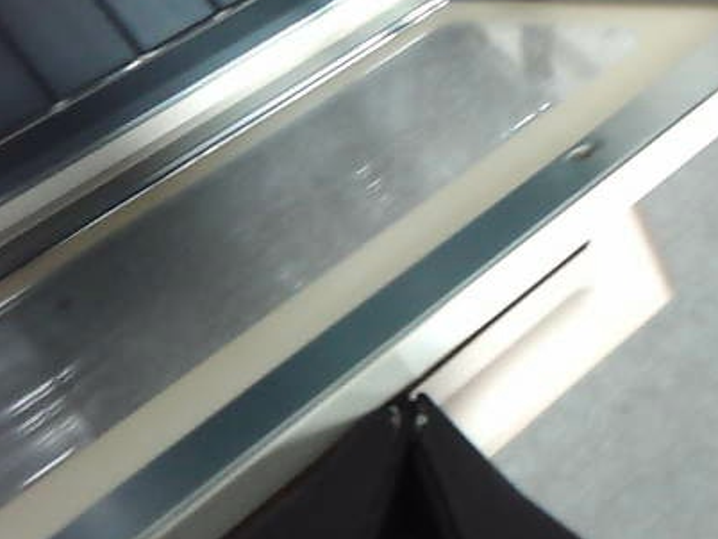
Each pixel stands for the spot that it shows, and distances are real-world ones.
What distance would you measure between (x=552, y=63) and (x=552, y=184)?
9.1 centimetres

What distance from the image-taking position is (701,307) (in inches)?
12.61

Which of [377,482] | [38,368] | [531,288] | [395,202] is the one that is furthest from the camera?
[395,202]

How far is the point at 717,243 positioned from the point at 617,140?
0.217m

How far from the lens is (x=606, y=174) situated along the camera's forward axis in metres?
0.129

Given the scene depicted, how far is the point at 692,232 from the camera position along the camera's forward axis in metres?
0.327

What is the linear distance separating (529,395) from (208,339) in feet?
0.445

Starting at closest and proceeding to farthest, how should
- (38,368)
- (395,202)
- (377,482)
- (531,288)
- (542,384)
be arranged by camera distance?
(377,482)
(531,288)
(542,384)
(38,368)
(395,202)

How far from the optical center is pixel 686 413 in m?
0.310

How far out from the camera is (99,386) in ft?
0.883

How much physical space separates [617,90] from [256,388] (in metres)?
0.096

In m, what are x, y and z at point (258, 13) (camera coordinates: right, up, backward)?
(-0.035, 0.089, -0.282)

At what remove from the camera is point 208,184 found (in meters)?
0.285

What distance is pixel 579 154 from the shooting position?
14.1 cm

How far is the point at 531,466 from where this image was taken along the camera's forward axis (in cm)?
29.7

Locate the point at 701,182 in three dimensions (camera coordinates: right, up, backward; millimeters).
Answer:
(143, 36, -332)

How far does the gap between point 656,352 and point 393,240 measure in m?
0.191

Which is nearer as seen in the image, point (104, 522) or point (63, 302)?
point (104, 522)

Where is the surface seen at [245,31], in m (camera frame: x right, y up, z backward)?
(-0.039, 0.083, -0.283)

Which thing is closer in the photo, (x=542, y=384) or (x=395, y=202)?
(x=542, y=384)

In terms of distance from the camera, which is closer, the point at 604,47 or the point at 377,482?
the point at 377,482

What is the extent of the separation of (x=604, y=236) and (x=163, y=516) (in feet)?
0.274

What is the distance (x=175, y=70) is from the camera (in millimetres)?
276
